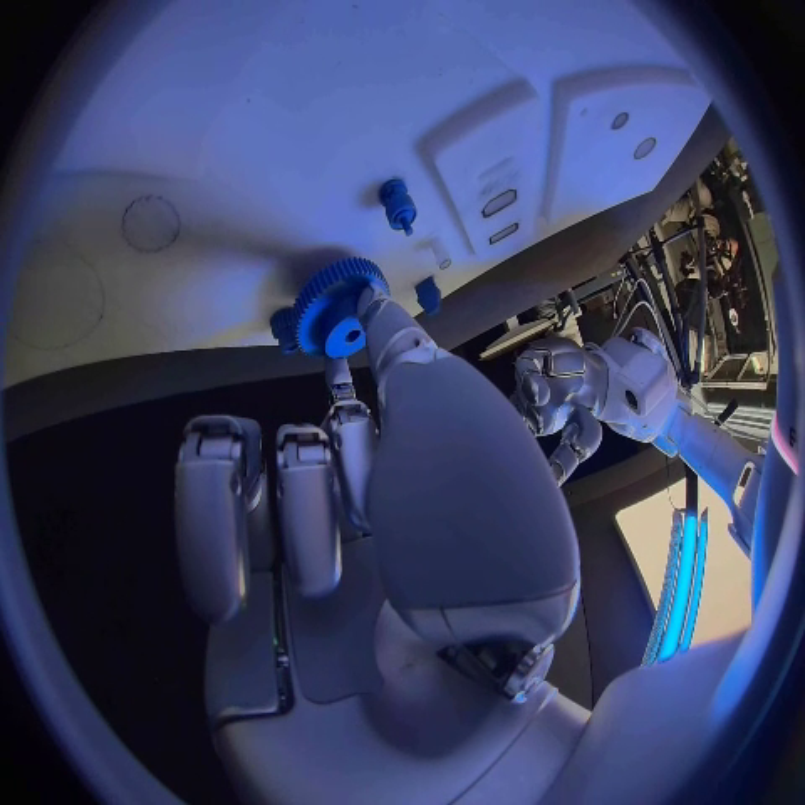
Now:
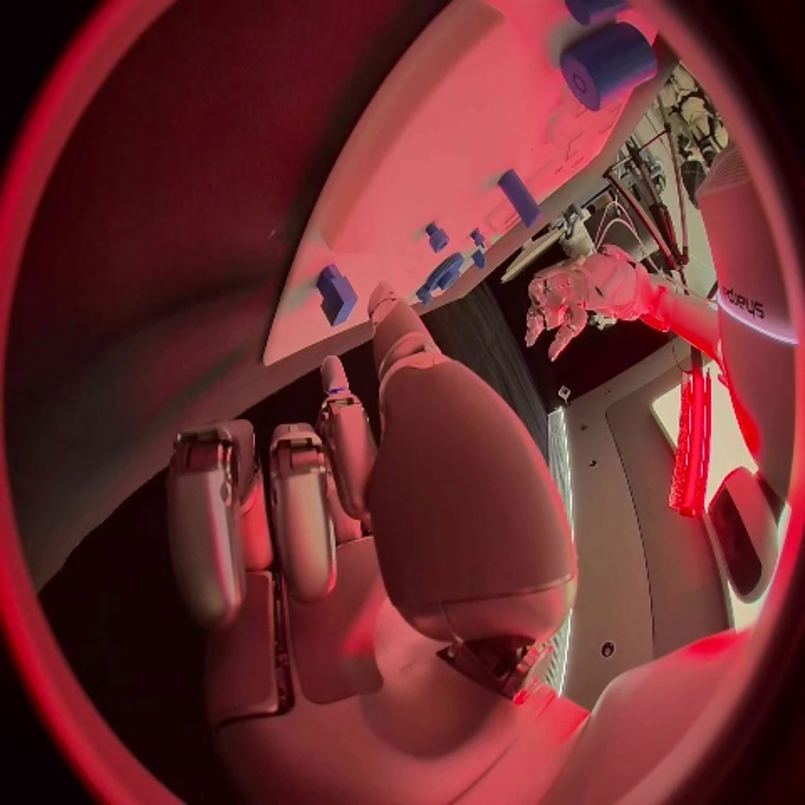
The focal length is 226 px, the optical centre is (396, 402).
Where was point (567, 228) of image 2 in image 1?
[558, 320]
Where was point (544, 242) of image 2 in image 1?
[530, 329]
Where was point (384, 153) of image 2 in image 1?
out of view
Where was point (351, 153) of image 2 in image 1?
out of view
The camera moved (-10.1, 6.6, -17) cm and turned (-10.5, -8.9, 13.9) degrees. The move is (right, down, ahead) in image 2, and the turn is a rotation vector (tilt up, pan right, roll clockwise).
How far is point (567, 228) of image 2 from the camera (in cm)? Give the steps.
In image 1: (558, 320)
Lens distortion: too large to triangulate
Estimated depth ≈ 107.7 cm
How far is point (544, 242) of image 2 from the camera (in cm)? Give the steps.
In image 1: (530, 329)
Lens distortion: too large to triangulate
Estimated depth ≈ 126.1 cm
